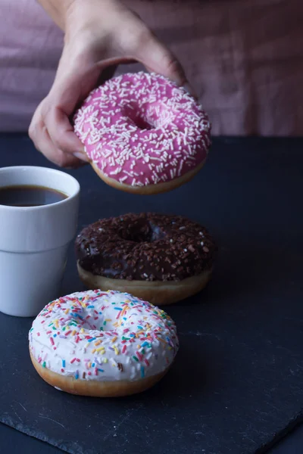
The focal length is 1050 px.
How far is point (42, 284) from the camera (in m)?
0.677
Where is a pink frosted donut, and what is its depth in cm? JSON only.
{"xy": [144, 132], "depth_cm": 69.8}
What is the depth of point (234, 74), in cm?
95.6
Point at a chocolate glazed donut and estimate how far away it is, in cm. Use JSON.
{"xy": [147, 256], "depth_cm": 69.0}
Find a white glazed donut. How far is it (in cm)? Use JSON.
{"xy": [101, 343], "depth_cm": 60.2}
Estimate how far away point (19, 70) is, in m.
0.976
